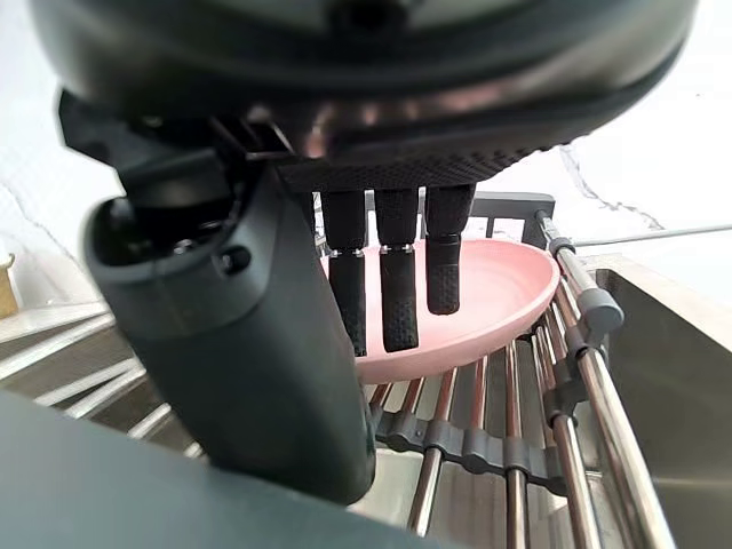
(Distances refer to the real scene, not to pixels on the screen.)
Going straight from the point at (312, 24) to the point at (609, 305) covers 5 inches.
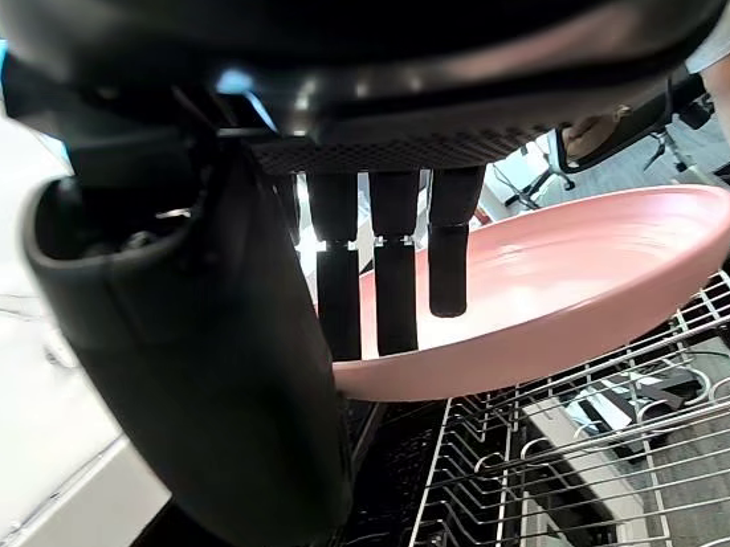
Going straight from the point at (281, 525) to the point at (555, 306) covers 6 inches.
